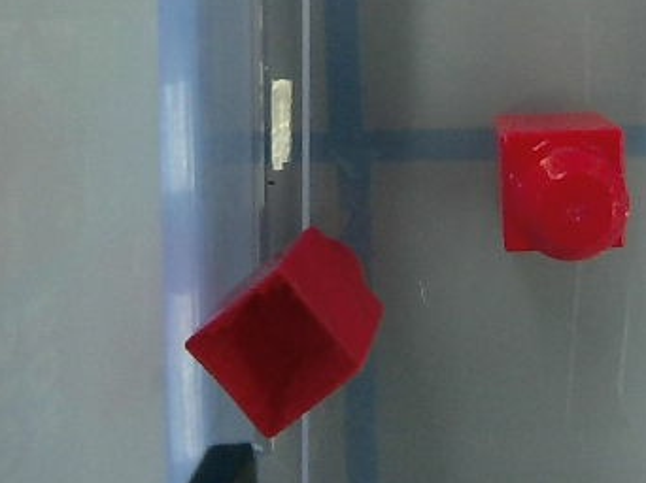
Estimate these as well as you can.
The hollow red cube-like block at pixel (x=286, y=327) appears at a camera distance of 8 in.
From the viewpoint of this photo, the tiny bright red plastic block at pixel (x=561, y=183) is 8 in away.
